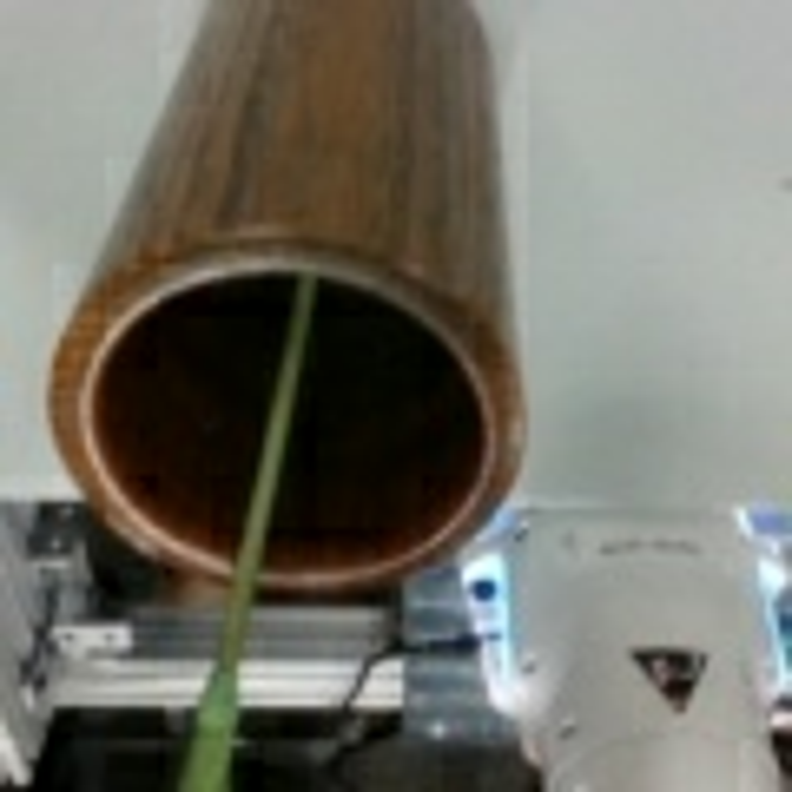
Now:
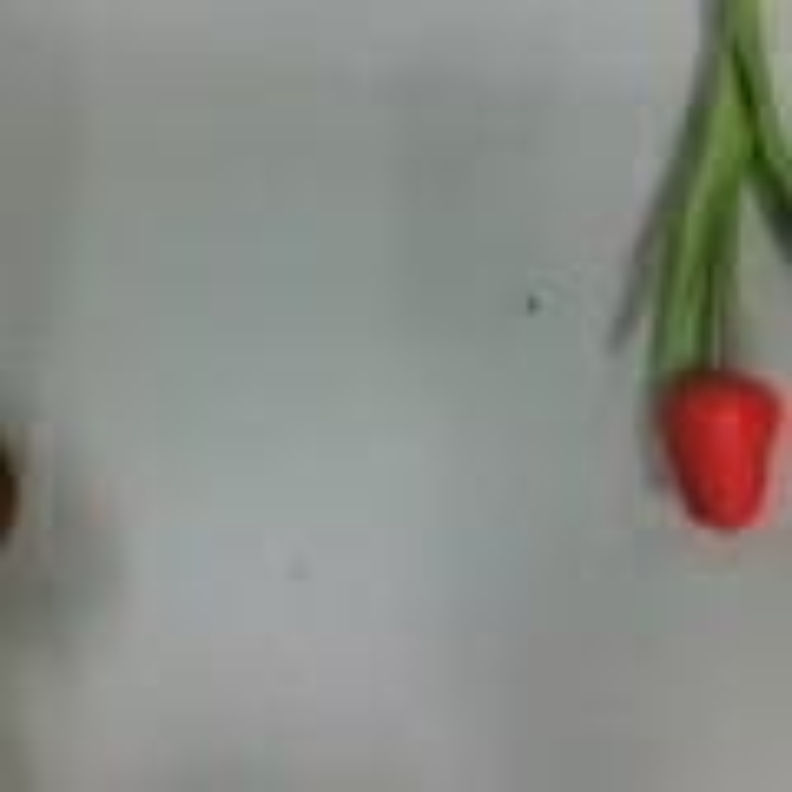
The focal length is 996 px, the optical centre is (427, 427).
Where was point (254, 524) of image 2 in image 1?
[747, 137]
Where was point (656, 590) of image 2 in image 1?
out of view
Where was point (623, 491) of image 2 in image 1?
out of view
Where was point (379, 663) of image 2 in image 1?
out of view
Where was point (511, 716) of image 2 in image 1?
out of view
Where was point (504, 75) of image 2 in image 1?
out of view
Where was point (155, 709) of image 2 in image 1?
[590, 351]
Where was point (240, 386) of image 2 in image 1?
out of view
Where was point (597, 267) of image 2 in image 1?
out of view
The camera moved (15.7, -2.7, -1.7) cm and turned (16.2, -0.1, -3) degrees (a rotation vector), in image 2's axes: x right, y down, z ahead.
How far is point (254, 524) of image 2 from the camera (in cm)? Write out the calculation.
In image 1: (747, 137)
Lens distortion: small
Without the rotation = (747, 137) rotated by (-16.2, 0.1, 3) degrees = (744, 443)
Parallax in x = 744 - 254 = 490 px
Pixels from centre = 744 - 427 = 317 px
Depth = (focal length * move right - pixels from centre * move ahead) / parallax = (996 * 15.7 - 317 * (-1.7)) / 490 = (15637.2 - (-538.9)) / 490 = 16176.1 / 490 = 33.0 cm
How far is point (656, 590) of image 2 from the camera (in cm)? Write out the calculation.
In image 1: out of view, so can't triangulate
Depth by eye ~ 33.7 cm
